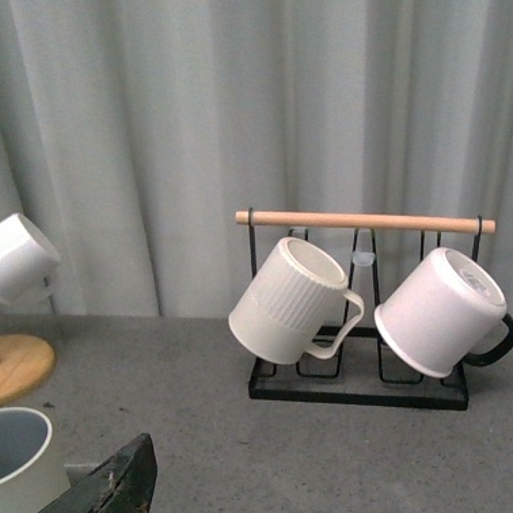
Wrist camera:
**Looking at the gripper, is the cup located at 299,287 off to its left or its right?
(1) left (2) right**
1

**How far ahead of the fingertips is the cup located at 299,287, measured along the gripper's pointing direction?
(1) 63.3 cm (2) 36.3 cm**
2

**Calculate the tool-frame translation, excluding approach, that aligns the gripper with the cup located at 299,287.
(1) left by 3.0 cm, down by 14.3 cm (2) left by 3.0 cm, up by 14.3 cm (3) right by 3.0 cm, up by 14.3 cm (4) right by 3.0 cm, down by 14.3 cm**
1

